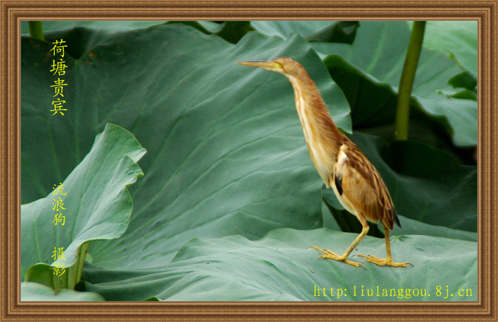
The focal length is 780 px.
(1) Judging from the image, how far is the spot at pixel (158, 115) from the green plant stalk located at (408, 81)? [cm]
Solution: 41.7cm.
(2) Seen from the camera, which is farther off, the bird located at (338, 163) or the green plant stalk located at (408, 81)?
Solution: The green plant stalk.
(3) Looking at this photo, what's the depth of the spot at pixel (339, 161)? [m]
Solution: 0.966m.
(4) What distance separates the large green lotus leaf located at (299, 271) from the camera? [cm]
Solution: 92.0cm.
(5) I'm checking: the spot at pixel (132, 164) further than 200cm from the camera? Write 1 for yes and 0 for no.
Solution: 0
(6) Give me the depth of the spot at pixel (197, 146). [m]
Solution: 1.168m.
